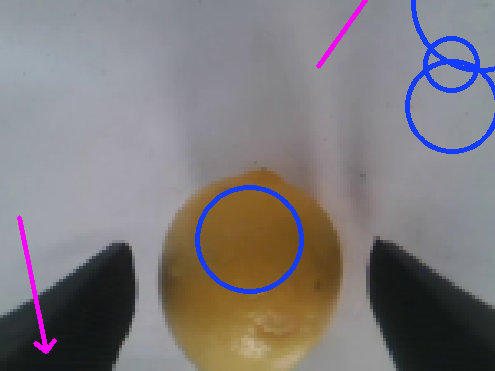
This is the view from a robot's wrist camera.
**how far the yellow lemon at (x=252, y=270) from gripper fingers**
0.029m.

